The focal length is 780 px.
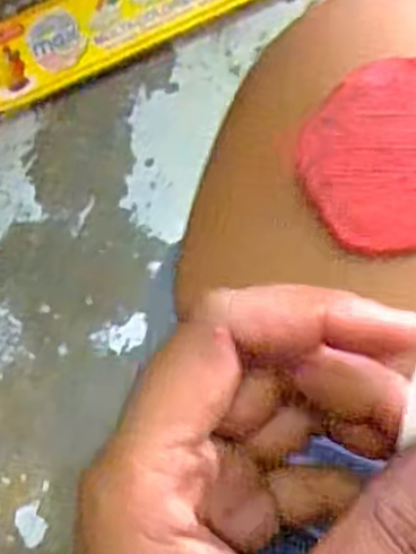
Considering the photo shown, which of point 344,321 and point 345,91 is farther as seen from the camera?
point 345,91

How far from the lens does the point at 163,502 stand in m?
0.157

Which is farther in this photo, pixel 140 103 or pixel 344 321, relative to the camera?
pixel 140 103

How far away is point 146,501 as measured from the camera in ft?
0.515

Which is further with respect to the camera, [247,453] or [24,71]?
[24,71]

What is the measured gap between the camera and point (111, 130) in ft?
1.528

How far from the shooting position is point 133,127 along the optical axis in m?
0.466

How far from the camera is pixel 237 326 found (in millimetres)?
161

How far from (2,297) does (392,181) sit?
32.2 cm

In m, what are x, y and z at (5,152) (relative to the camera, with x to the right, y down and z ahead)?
(-0.120, -0.074, 0.474)

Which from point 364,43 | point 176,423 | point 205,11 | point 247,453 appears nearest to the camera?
point 176,423

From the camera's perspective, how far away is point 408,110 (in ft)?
0.645

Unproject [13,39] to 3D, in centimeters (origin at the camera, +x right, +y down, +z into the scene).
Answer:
(-11.2, -13.7, 46.4)

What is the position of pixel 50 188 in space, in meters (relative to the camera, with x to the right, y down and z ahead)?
(-0.093, -0.052, 0.470)

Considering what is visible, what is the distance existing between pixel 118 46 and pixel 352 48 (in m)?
0.246

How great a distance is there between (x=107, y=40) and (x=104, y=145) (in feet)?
0.193

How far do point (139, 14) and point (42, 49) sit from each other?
0.059 metres

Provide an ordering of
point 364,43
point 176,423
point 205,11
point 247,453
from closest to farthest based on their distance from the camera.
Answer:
1. point 176,423
2. point 247,453
3. point 364,43
4. point 205,11

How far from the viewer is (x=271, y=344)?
0.532 feet

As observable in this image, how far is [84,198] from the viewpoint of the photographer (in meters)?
0.468

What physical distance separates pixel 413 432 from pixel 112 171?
325mm

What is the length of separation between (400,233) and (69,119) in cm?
30.9

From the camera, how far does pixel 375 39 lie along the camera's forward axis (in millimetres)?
238
